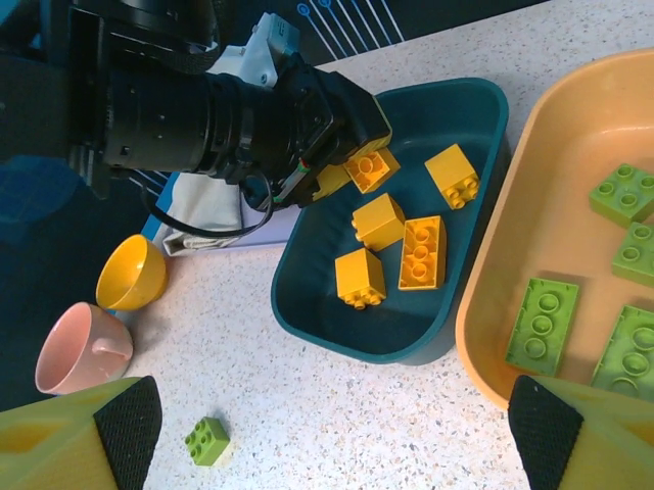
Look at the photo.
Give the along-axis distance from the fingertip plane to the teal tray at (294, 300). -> 233 mm
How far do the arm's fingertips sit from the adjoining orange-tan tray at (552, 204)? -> 277 mm
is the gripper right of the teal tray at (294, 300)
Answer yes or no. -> yes
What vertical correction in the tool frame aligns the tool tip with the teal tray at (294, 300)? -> down: 128 mm
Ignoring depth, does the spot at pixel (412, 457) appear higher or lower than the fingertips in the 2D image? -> lower
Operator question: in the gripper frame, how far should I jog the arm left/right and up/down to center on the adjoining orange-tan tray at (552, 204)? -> right: 168 mm; down: 31 mm
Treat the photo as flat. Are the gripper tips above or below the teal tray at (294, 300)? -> below
